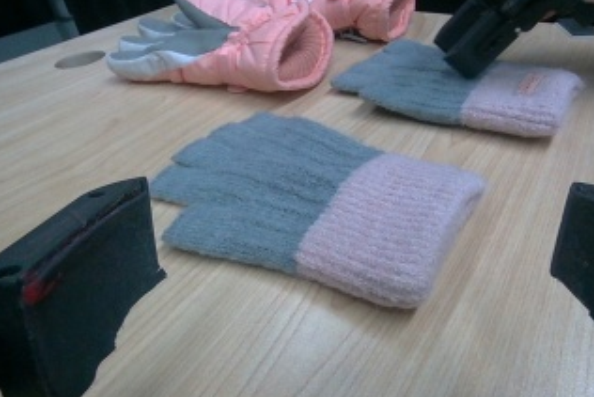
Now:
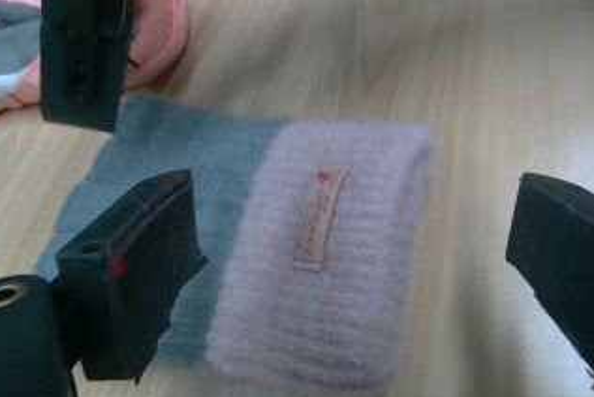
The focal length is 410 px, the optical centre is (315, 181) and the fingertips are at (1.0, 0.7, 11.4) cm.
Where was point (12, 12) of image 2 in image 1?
[207, 22]
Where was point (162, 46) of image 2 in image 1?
[302, 75]
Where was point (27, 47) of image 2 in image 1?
[209, 43]
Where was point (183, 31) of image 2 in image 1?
[320, 72]
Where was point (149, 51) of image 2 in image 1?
[292, 74]
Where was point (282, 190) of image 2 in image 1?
[370, 185]
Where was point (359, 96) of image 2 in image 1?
[443, 149]
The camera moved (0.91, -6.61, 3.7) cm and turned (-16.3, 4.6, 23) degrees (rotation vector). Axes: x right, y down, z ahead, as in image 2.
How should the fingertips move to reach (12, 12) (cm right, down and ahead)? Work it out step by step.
Match in image 1: (207, 22)
Lens distortion: small
Without the rotation = (207, 22) rotated by (16.3, -4.6, -23) degrees = (61, -60)
Parallax in y = -60 - 12 = -72 px
Pixels from centre = -60 - 181 = -241 px
Depth = (focal length · move down - pixels from centre · move ahead) / parallax = (410 · (-6.61) - (-241) · 3.7) / (-72) = (-2710.1 - (-891.7)) / (-72) = -1818.4 / (-72) = 25.3 cm
Right of the camera ≈ -19.0 cm
Down from the camera ≈ -10.6 cm
From the fingertips = (right, down, depth) - fingertips = (-19.0, -10.6, 25.3) - (1.0, 0.7, 11.4) = (-20.0, -11.3, 13.9) cm
Between the fingers? no
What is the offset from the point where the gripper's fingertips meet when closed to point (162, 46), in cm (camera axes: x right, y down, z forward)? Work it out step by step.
Match in image 1: (302, 75)
Lens distortion: small
Without the rotation = (302, 75) rotated by (16.3, -4.6, -23) degrees = (195, -39)
Parallax in y = -39 - 46 = -85 px
Pixels from centre = -39 - 181 = -220 px
Depth = (focal length · move down - pixels from centre · move ahead) / parallax = (410 · (-6.61) - (-220) · 3.7) / (-85) = (-2710.1 - (-814)) / (-85) = -1896.1 / (-85) = 22.3 cm
Right of the camera = (x - centre x) · depth / focal length = (162 - 315) · 22.3 / 410 = -8.3 cm
Down from the camera = (y - centre y) · depth / focal length = (46 - 181) · 22.3 / 410 = -7.3 cm
From the fingertips = (right, down, depth) - fingertips = (-8.3, -7.3, 22.3) - (1.0, 0.7, 11.4) = (-9.3, -8.0, 10.9) cm
Between the fingers? no
